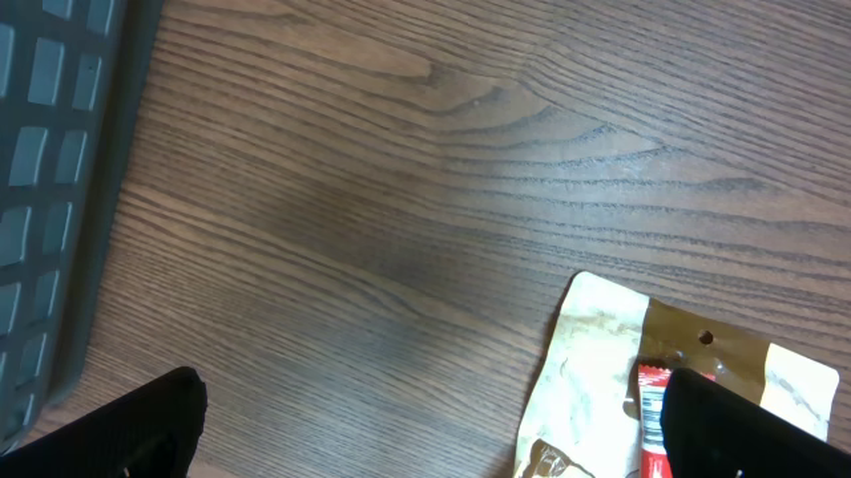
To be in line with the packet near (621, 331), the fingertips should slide 0.11 m right.
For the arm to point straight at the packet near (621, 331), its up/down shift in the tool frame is 0.08 m down.
